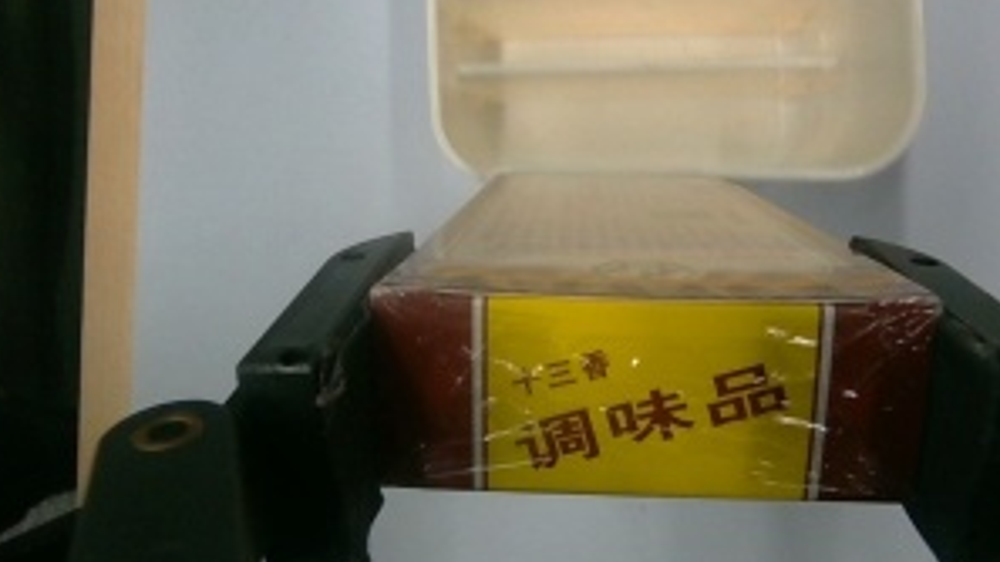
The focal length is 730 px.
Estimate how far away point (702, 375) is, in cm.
7.2
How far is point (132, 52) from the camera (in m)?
0.302
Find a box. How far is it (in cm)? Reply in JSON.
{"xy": [648, 344], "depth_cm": 7.1}
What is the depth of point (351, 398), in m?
0.071
